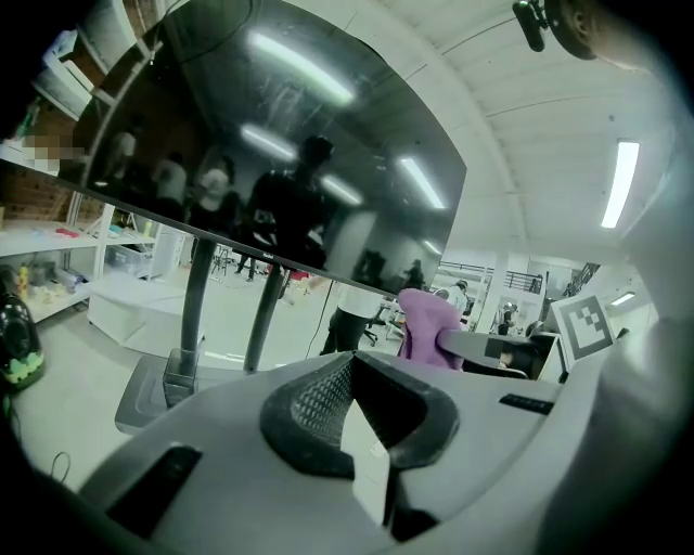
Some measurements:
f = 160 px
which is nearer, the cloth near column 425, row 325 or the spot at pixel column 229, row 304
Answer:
the cloth near column 425, row 325
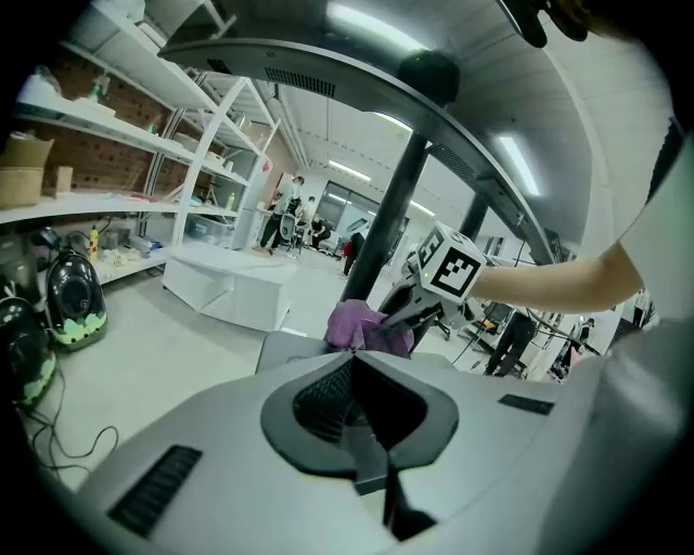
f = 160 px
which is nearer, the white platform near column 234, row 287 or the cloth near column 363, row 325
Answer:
the cloth
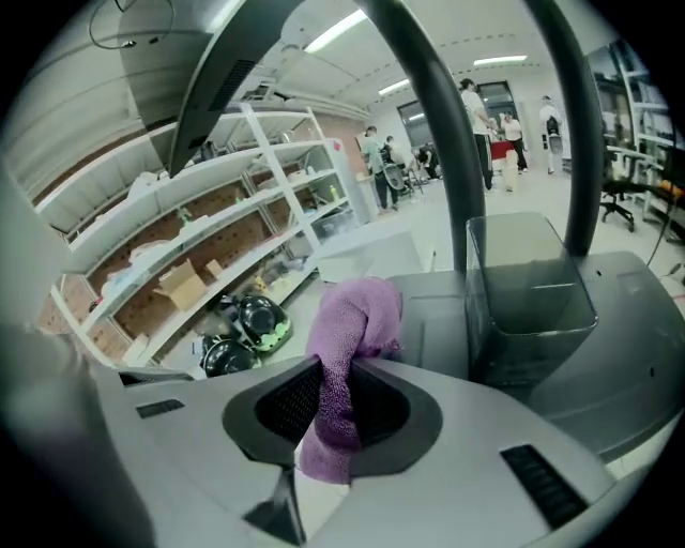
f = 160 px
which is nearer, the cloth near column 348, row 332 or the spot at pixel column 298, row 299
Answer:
the cloth near column 348, row 332
